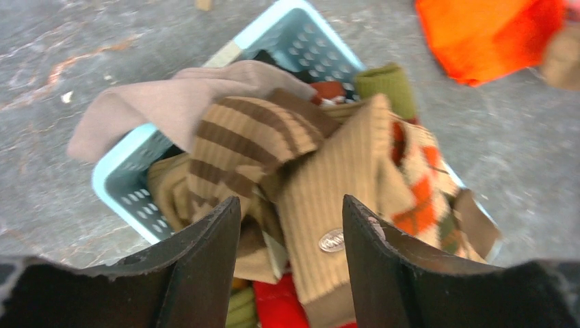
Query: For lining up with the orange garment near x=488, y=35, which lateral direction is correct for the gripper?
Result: right
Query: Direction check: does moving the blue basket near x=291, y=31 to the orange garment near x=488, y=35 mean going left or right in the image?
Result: right
